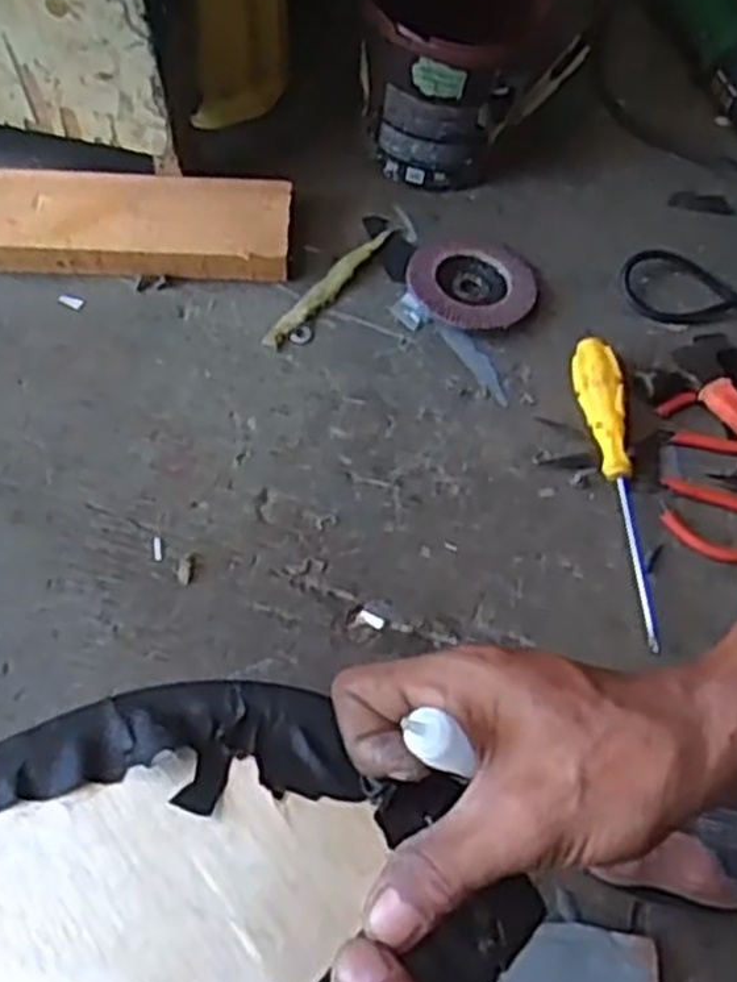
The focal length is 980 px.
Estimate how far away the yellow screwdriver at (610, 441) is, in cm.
66.2
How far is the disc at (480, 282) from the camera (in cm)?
74.6
